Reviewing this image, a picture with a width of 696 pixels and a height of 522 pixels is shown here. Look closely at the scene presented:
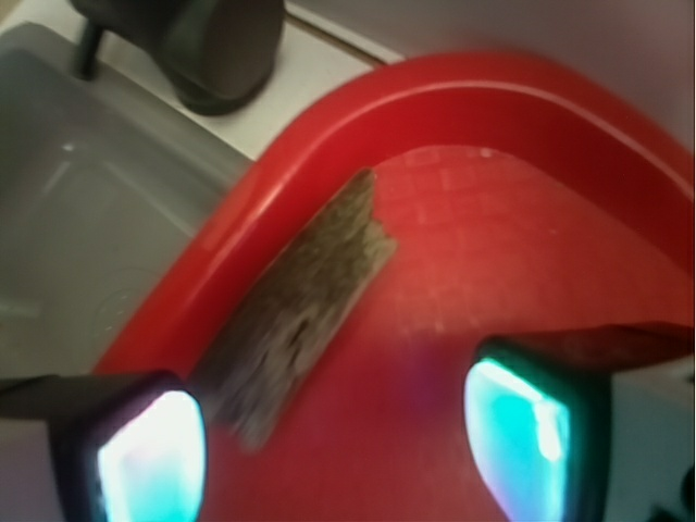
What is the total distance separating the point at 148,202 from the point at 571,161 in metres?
0.163

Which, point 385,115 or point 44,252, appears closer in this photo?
point 385,115

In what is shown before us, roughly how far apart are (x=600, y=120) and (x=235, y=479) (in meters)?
0.113

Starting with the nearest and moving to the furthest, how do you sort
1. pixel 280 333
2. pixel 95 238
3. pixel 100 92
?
pixel 280 333 → pixel 100 92 → pixel 95 238

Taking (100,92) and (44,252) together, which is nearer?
(100,92)

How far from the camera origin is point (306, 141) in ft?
0.258

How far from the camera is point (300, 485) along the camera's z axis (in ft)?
0.256

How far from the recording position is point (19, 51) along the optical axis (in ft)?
0.419

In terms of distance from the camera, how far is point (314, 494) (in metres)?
0.078

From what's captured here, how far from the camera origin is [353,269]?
0.244 feet

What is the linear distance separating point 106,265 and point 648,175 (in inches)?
7.83

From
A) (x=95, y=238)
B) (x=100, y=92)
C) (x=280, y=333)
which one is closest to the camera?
(x=280, y=333)

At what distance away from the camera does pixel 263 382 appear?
0.071 meters

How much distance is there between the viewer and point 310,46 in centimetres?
10.8

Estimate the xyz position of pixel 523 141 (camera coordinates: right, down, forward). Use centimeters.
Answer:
(4.6, -3.0, 8.4)

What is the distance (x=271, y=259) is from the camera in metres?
0.080

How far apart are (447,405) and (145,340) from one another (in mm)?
66

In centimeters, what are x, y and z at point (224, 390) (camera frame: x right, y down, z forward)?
(-2.1, 2.5, 7.2)

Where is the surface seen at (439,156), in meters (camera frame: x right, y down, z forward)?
(0.027, -0.027, 0.088)

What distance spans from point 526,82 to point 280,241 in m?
0.065

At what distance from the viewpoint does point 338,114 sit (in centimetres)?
7.9

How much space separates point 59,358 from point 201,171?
4.95 inches

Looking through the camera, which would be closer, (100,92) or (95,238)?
(100,92)
